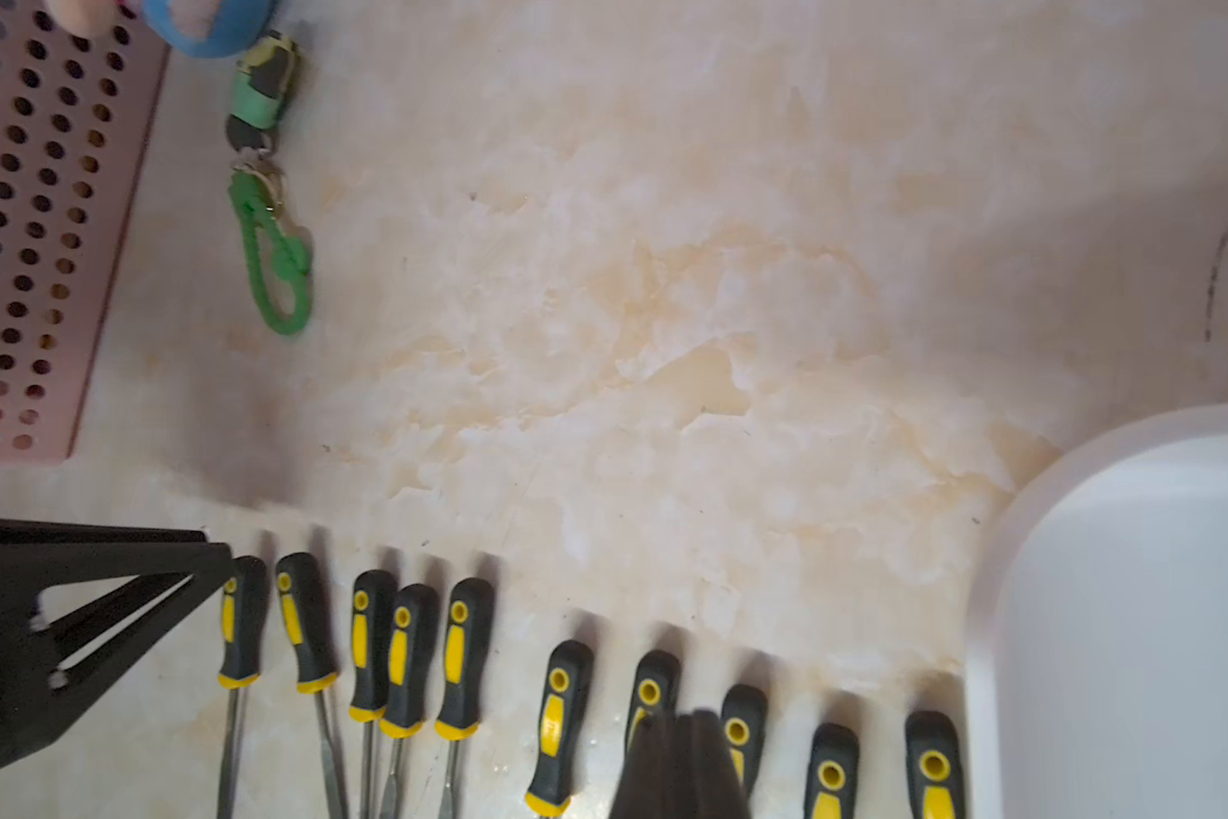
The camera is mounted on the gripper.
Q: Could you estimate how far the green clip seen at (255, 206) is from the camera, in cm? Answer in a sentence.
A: Looking through the camera, the green clip seen at (255, 206) is about 30.2 centimetres away.
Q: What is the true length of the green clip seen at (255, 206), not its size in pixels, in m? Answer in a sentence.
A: At its longest, the green clip seen at (255, 206) measures roughly 0.090 metres.
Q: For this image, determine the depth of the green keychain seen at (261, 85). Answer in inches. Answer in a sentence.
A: The range from the camera to the green keychain seen at (261, 85) is 11.4 inches.
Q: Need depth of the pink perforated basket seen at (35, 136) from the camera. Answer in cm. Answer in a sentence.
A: The pink perforated basket seen at (35, 136) is at a depth of 30.9 centimetres.
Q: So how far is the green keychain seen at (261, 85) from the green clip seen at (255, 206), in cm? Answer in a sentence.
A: The green keychain seen at (261, 85) and the green clip seen at (255, 206) sit about 5.7 centimetres from each other.
